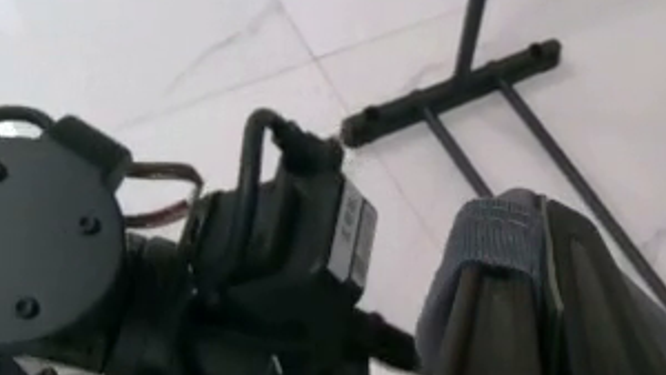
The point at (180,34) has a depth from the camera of 1.22 m.
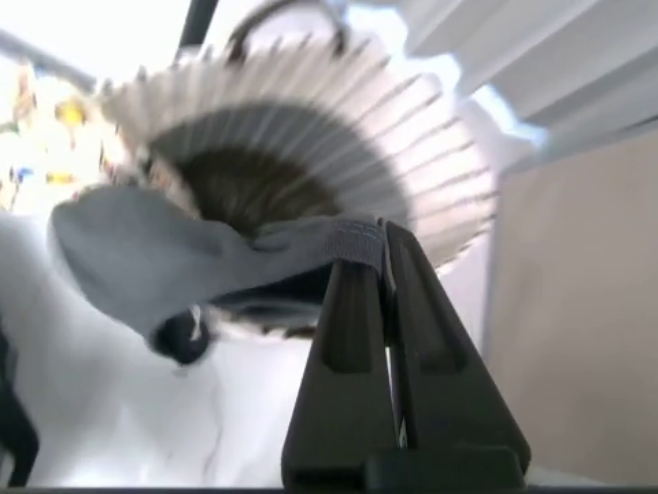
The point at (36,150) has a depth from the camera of 0.35 m.
